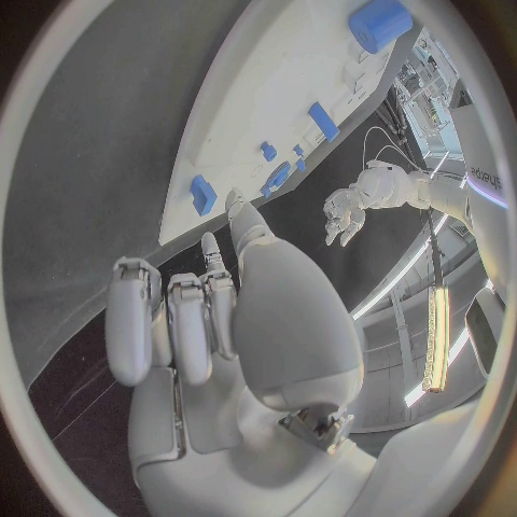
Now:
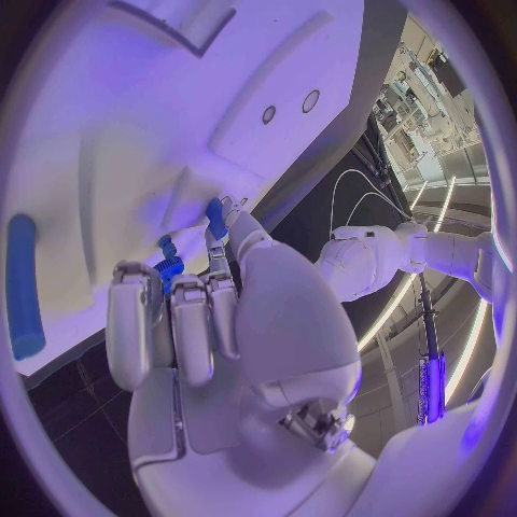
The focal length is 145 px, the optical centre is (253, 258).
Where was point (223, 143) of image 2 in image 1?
[336, 108]
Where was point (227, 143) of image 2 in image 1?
[336, 109]
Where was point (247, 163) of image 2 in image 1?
[335, 117]
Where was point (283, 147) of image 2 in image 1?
[346, 111]
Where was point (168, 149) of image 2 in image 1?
[325, 106]
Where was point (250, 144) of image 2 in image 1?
[340, 110]
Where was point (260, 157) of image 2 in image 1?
[338, 115]
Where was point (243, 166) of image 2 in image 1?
[333, 118]
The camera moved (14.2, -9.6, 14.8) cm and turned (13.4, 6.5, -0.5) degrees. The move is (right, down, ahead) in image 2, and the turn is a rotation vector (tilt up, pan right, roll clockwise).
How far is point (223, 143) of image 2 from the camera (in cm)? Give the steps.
In image 1: (336, 108)
Lens distortion: too large to triangulate
Estimated depth ≈ 8.6 cm
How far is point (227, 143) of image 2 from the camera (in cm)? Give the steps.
In image 1: (336, 109)
Lens distortion: too large to triangulate
Estimated depth ≈ 8.8 cm
